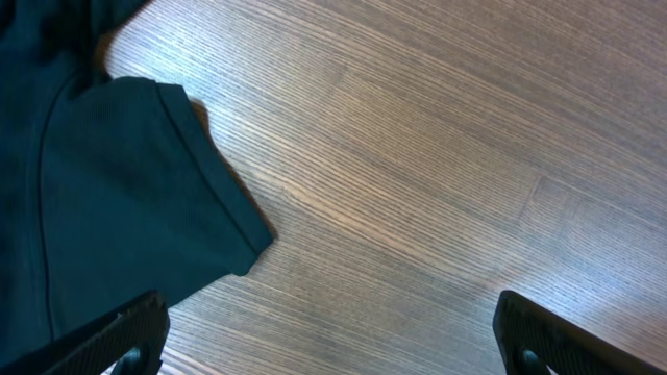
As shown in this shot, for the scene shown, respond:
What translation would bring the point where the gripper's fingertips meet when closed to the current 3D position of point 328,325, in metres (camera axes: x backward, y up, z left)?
(-0.138, -0.061, 0.003)

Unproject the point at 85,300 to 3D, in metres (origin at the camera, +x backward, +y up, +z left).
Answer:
(-0.213, -0.071, 0.158)

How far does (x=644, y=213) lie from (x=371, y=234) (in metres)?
0.218

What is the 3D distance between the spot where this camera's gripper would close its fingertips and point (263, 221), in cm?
13.2

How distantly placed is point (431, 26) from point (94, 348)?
0.258 metres

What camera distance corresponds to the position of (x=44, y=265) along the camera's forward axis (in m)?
0.208

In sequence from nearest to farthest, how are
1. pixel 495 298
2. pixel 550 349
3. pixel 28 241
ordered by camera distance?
pixel 550 349 → pixel 28 241 → pixel 495 298

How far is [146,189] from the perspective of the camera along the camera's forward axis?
0.677 feet

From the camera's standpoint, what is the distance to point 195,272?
0.218m

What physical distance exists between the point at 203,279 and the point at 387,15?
8.66 inches

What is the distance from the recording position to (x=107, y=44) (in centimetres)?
21.7

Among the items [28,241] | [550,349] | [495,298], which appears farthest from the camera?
[495,298]

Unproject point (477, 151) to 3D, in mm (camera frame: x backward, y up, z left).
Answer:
(-245, 27, -105)

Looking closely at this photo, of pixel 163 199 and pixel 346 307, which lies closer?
pixel 163 199

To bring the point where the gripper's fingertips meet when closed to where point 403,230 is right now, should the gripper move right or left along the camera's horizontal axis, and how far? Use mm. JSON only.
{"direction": "right", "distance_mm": 50}

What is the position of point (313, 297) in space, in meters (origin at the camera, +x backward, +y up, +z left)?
(-0.232, -0.075, 0.014)

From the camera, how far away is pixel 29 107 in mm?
189

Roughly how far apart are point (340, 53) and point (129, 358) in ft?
0.691

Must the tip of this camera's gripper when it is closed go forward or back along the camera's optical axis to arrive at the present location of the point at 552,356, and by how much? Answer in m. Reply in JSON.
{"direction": "back", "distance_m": 0.024}

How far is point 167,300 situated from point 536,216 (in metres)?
0.266

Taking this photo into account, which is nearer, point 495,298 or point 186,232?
point 186,232

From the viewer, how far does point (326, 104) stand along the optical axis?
23.3cm

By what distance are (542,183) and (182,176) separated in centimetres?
25.3

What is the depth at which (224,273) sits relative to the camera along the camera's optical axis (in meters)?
0.221

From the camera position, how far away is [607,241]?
10.12 inches

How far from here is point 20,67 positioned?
184mm
